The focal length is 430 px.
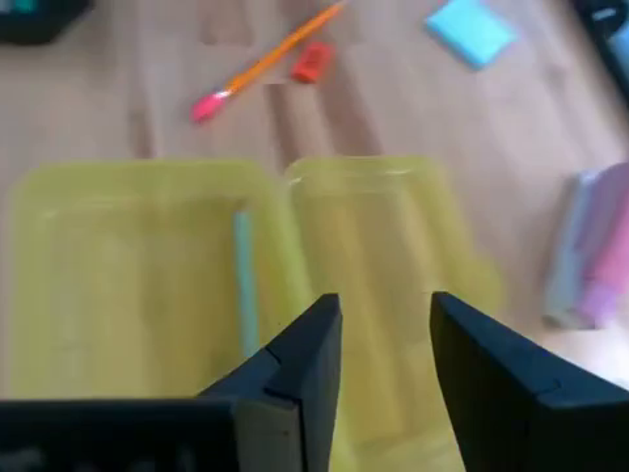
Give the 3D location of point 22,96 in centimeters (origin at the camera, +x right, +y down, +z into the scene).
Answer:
(-19.8, -9.5, 30.5)

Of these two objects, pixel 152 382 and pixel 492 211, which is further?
pixel 492 211

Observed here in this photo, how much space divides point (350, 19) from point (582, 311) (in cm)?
33.5

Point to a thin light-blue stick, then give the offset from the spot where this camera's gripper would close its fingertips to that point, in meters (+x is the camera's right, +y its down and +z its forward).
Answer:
(241, 283), offset (-0.067, 0.012, 0.175)

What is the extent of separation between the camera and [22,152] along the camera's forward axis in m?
0.289

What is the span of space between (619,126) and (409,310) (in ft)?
1.176

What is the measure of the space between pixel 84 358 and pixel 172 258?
0.074m

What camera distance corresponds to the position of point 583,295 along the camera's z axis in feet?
0.967

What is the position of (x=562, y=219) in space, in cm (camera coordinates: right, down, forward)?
(23.4, -1.6, 37.6)

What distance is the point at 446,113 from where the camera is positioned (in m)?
0.393

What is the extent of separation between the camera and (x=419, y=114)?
0.384m

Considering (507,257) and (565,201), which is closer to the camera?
(507,257)

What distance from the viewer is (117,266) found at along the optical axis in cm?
27.3

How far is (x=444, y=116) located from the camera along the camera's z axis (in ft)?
1.284

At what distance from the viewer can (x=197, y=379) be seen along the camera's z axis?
0.846 ft

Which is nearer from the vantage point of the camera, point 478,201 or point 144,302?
point 144,302

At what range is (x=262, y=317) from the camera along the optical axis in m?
0.279

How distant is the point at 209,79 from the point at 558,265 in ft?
1.071
